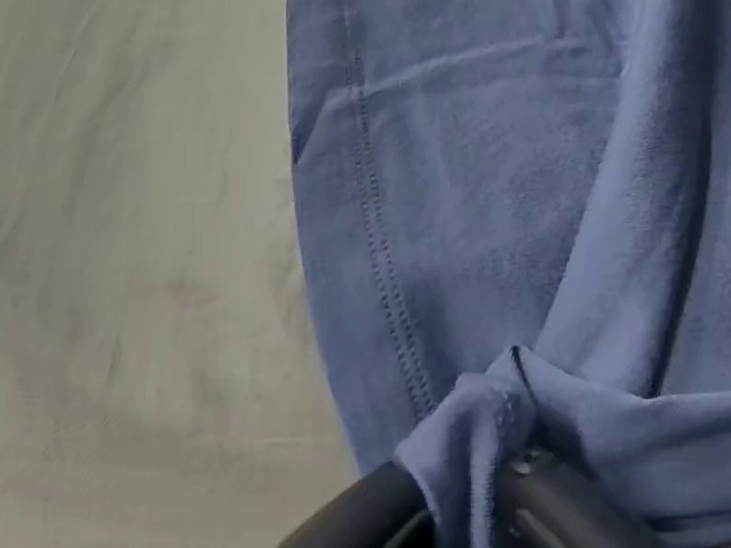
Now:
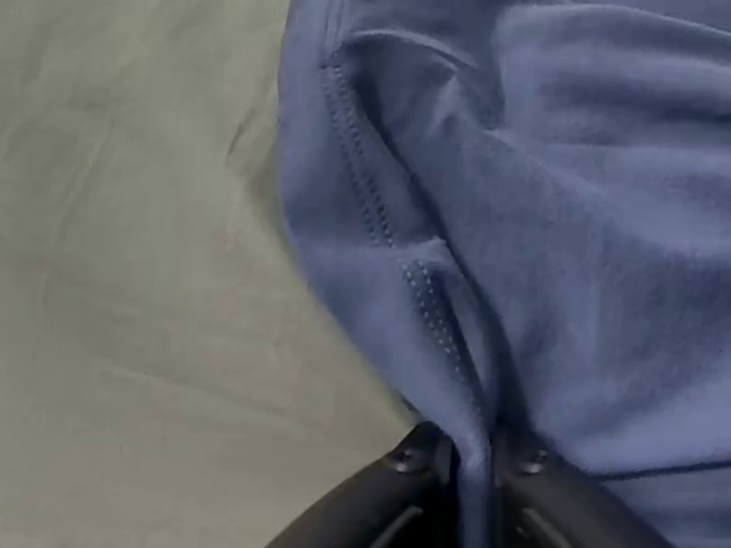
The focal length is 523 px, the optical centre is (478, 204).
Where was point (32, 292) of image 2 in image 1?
[95, 9]
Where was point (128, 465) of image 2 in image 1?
[165, 58]
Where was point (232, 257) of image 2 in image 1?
out of view
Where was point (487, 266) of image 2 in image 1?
out of view
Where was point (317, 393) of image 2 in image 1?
out of view
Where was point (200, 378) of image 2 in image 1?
[216, 3]
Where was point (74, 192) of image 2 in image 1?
out of view
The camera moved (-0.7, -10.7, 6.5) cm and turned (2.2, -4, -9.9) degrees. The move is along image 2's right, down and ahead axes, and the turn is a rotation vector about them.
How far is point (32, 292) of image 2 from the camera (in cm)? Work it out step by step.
In image 1: (95, 9)
Lens distortion: too large to triangulate
Estimated depth ≈ 9.4 cm
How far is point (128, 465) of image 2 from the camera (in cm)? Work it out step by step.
In image 1: (165, 58)
Lens distortion: too large to triangulate
Estimated depth ≈ 8.2 cm
